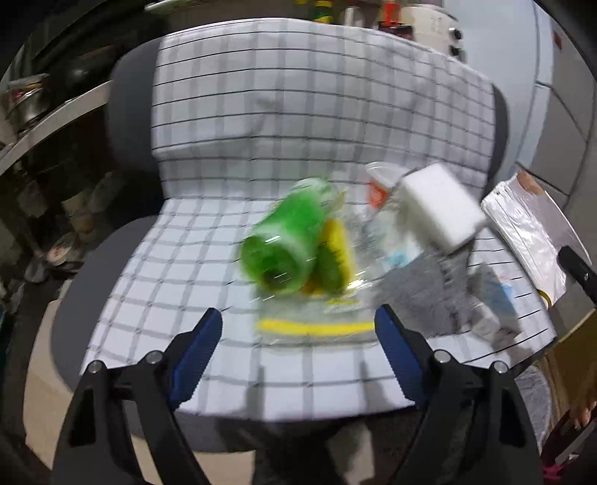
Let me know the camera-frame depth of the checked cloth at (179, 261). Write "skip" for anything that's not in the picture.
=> The scene depth at the checked cloth at (179, 261) is 0.291 m.
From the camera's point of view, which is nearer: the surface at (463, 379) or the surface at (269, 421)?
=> Of the surface at (463, 379) and the surface at (269, 421), the one in front from the camera's view is the surface at (463, 379).
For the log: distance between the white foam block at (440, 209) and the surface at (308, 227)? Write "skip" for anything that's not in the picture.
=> The straight-line distance between the white foam block at (440, 209) and the surface at (308, 227) is 0.148 m.
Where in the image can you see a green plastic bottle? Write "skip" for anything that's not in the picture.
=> (284, 243)
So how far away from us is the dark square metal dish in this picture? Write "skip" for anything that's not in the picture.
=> skip
